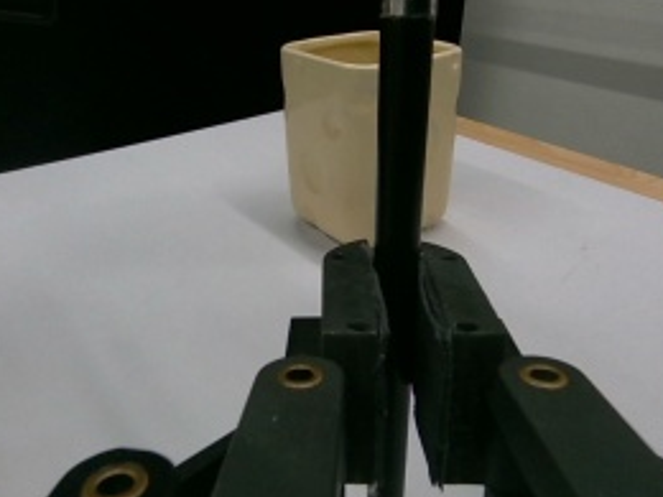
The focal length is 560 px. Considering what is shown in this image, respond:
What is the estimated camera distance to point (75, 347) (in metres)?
0.261

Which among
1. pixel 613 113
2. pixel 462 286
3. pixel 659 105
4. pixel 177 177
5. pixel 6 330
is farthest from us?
pixel 613 113

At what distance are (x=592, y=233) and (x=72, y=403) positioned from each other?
0.990 ft

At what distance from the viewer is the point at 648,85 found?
130.8 cm

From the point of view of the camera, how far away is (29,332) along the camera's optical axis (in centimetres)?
27.2

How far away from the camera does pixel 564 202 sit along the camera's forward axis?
381 millimetres

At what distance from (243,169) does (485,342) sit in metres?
0.397

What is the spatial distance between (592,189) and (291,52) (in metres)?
0.239

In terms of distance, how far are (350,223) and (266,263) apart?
0.054 m

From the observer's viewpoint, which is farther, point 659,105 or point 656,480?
point 659,105

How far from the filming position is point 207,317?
0.279 metres

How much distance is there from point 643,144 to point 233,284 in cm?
138.0

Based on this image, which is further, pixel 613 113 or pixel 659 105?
pixel 613 113

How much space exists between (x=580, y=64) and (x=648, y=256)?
128.6 centimetres

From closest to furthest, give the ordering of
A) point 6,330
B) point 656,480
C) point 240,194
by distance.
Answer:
1. point 656,480
2. point 6,330
3. point 240,194

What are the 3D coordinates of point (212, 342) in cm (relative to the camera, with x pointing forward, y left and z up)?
(26.2, 5.6, -4.4)

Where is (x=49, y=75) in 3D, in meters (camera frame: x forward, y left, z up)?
(0.779, 0.392, 0.242)

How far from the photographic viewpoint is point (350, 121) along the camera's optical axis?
28.9cm

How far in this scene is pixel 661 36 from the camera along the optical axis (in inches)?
49.20

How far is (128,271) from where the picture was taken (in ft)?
1.049

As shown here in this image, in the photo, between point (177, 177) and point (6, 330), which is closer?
point (6, 330)

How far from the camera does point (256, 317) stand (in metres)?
0.278

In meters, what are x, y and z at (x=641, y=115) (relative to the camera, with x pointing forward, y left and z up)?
(1.346, -0.764, 0.327)
